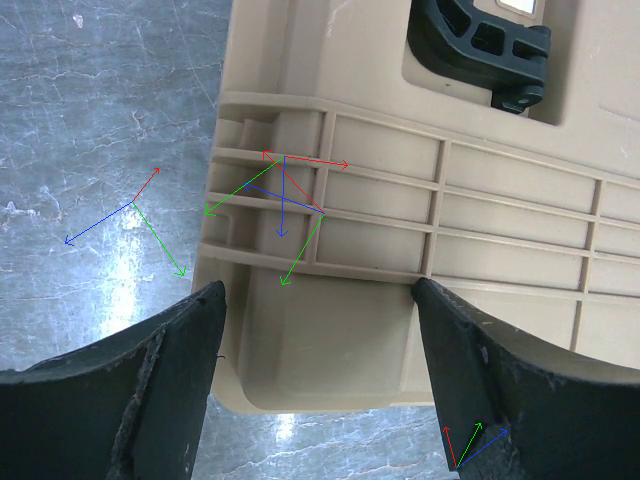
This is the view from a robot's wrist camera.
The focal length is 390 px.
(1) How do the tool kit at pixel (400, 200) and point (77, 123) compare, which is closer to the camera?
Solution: the tool kit at pixel (400, 200)
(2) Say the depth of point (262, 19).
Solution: about 14.3 cm
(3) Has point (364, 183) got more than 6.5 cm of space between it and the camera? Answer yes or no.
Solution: yes
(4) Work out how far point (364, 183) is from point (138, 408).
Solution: about 9.5 cm
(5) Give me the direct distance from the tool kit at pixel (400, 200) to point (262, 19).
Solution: about 8.4 cm
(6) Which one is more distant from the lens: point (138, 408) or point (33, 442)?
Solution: point (138, 408)
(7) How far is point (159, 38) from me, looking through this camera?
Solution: about 31.0 cm
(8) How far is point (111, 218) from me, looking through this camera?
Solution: about 30.9 cm
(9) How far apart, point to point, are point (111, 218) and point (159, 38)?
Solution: about 14.9 cm
